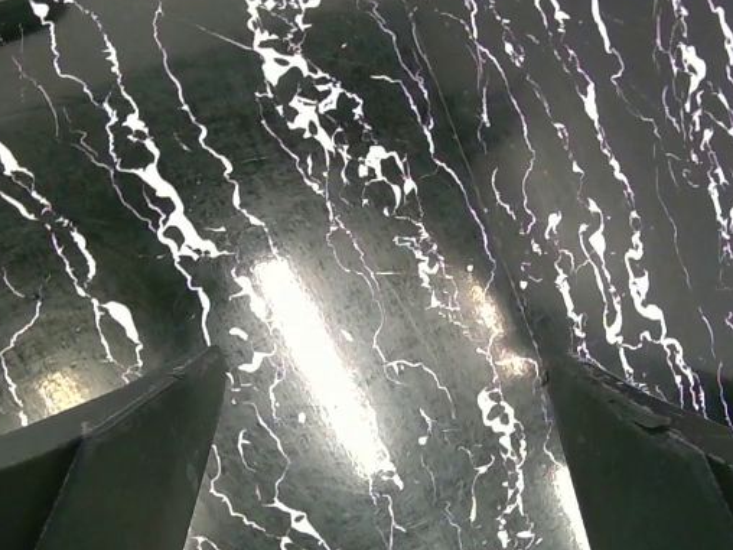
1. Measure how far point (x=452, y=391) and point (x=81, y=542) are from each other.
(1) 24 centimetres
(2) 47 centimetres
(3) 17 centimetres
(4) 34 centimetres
4
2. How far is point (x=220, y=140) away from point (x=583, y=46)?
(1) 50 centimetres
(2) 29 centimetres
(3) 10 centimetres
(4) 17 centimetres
2
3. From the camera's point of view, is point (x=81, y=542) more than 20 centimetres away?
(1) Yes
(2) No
2
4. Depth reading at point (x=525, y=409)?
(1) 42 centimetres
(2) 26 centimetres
1
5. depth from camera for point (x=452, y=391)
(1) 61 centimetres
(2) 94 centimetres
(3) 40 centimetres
3
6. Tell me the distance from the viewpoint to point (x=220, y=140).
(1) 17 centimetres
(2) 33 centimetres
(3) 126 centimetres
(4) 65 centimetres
2
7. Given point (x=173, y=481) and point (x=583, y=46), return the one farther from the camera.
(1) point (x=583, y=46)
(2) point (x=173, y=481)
1
